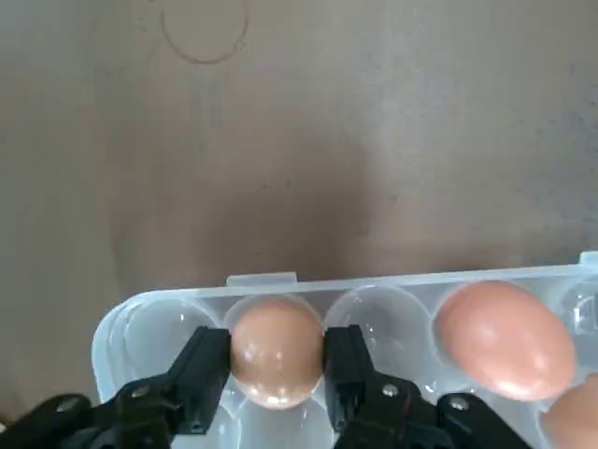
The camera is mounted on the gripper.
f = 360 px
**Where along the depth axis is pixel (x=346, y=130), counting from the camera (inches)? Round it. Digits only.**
7

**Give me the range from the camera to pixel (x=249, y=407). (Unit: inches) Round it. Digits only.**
7

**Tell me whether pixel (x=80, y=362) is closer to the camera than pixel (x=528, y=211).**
no

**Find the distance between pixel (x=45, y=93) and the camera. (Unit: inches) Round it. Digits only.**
7

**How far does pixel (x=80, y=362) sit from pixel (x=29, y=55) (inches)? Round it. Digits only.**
7

